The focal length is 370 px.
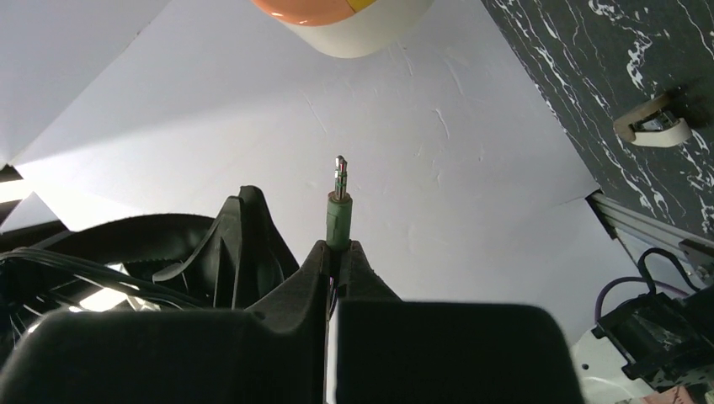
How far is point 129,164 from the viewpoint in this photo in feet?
2.472

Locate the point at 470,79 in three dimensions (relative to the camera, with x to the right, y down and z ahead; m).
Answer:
(0.197, -0.221, 0.636)

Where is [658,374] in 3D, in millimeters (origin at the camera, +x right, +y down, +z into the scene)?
(296, 167, 356)

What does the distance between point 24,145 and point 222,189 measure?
1.457ft

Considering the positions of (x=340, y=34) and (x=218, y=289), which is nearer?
(x=218, y=289)

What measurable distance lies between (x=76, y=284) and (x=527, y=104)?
662 mm

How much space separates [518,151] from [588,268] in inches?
10.57

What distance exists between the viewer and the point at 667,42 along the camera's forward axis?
0.277m

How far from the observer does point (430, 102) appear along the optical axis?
654 millimetres

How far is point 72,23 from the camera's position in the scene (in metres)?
0.655

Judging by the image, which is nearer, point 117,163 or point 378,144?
point 378,144

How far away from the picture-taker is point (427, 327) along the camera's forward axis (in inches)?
1.30

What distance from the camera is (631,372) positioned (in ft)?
1.170

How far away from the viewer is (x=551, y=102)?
556mm

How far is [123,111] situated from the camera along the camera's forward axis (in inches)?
28.60

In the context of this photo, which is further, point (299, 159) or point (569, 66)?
point (299, 159)

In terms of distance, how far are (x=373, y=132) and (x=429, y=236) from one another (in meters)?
0.230

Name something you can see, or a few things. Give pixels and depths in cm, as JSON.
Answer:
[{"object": "plug", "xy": [338, 206], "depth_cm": 13.0}]
